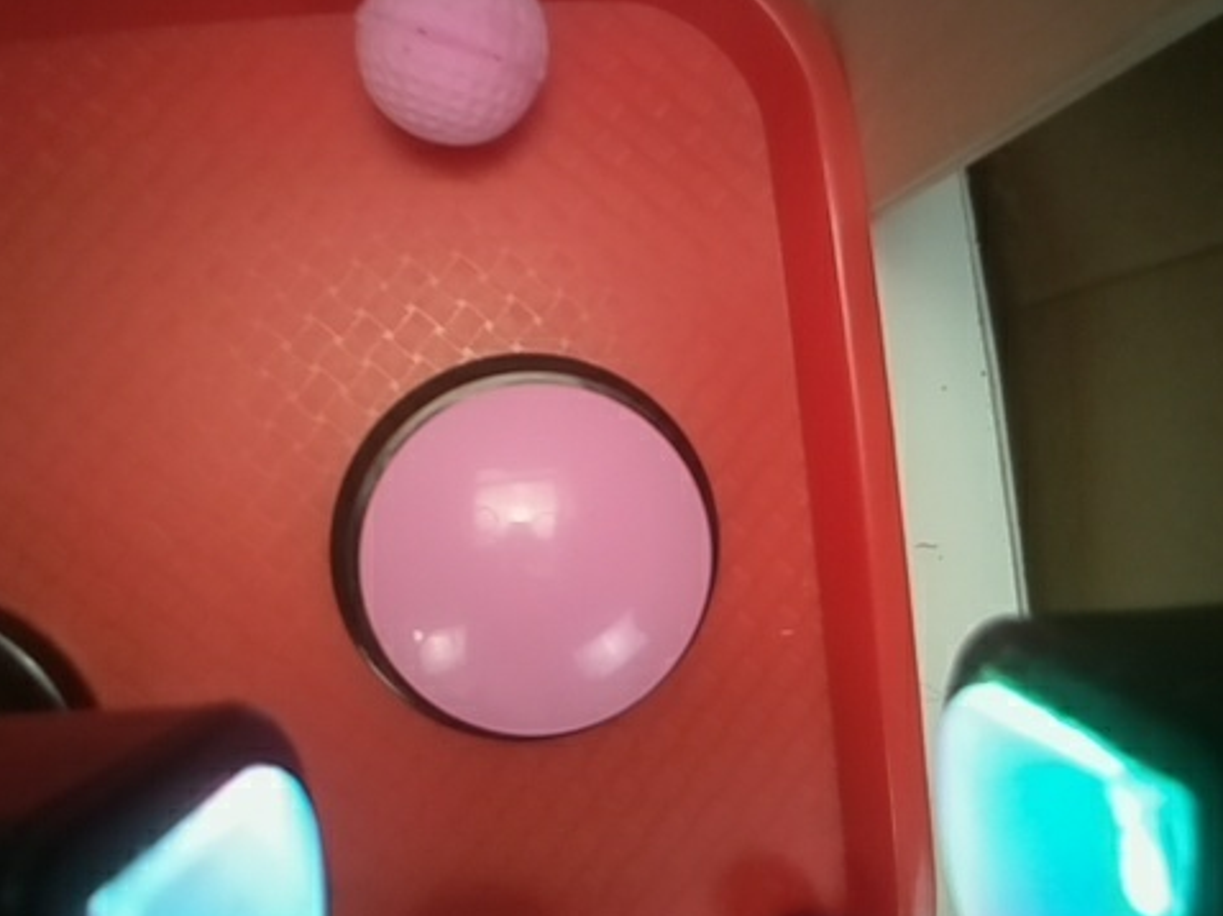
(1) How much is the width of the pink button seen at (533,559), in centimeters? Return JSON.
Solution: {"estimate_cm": 8.1}
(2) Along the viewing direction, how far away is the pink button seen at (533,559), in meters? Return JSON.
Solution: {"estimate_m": 0.172}
